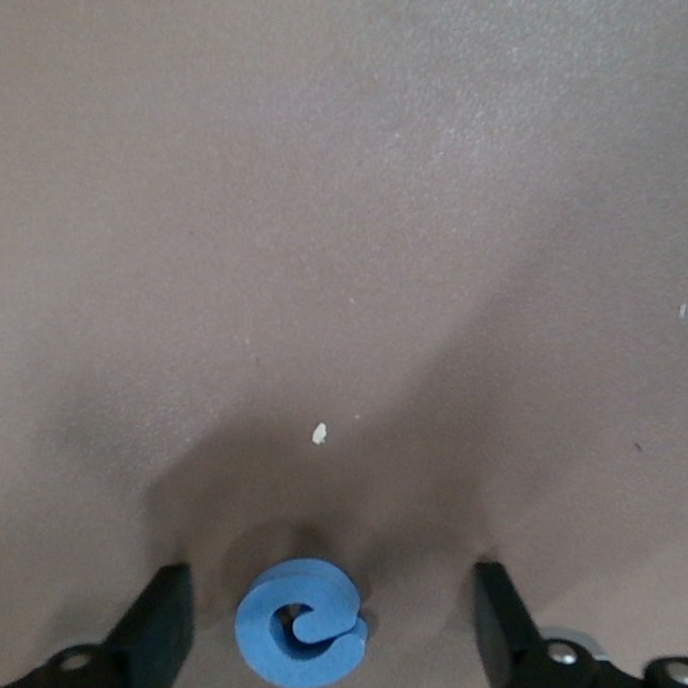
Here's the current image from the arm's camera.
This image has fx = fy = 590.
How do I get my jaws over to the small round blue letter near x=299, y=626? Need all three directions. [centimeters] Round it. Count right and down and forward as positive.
(-1, 0, -2)
